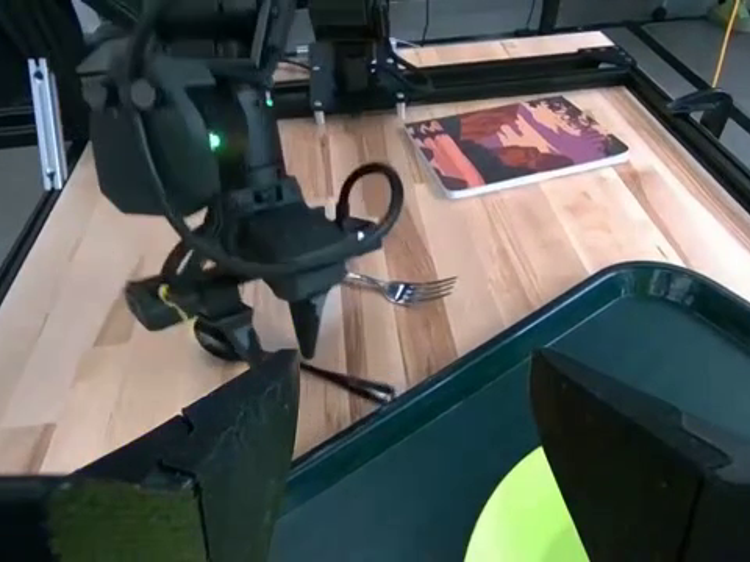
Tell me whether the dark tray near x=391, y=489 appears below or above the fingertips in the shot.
below
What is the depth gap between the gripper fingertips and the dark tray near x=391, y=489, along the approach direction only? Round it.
0.17 meters
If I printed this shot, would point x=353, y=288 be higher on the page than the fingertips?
yes
